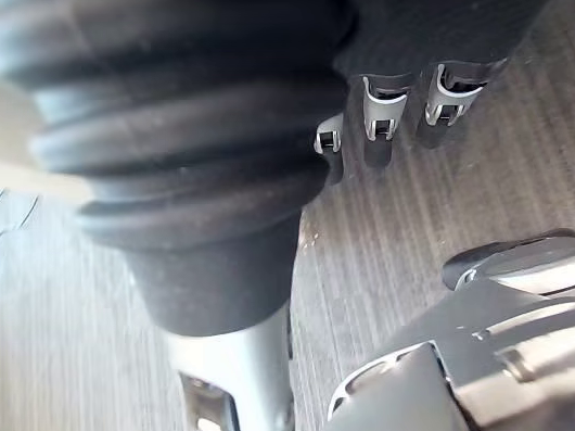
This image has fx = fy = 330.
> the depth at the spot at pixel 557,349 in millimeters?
123 mm.
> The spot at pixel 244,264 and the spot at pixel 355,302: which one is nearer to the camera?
The spot at pixel 244,264.
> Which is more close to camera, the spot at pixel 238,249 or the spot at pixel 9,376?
The spot at pixel 238,249.
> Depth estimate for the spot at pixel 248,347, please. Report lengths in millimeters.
104 mm.
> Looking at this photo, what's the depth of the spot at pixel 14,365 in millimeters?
956 mm.
